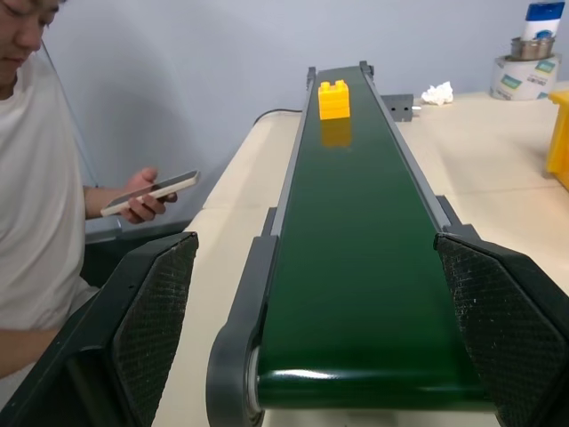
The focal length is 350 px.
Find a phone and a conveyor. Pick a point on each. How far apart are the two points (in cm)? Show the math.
Phone: at (158, 190), depth ≈ 60.2 cm
Conveyor: at (368, 230), depth ≈ 17.6 cm
Offset across the image ≈ 26.1 cm
Depth offset = 60.2 - 17.6 = 42.6 cm
Total distance = √(offset across the image² + depth offset²) = √(26.1² + 42.6²) = 50.0 cm
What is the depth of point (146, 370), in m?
0.07
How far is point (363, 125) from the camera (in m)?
0.33
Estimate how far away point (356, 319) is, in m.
0.13
